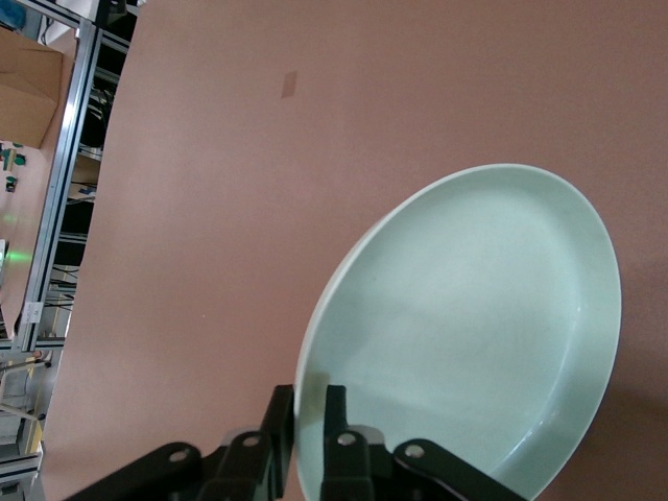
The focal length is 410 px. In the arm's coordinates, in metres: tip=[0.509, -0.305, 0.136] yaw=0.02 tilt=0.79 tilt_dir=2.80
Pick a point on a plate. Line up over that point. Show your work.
Plate: at (470, 334)
Spot straight below the gripper: (471, 372)
Error right in the image ~ 0.043 m
Error up in the image ~ 0.028 m
Image right, in the arm's axes = (cos(yaw), sin(yaw)) = (cos(0.02), sin(0.02)) = (1.000, 0.020)
Image up, in the arm's axes = (-sin(yaw), cos(yaw)) = (-0.020, 1.000)
Move = error right * image right + error up * image up = 0.043 * (1.000, 0.020) + 0.028 * (-0.020, 1.000) = (0.042, 0.029) m
New position = tip + move = (0.509, -0.305) + (0.042, 0.029) = (0.551, -0.276) m
Length of the move = sqrt(0.042**2 + 0.029**2) = 0.051 m
Already lined up (within 0.02 m)? 0.051 >= 0.02, so no
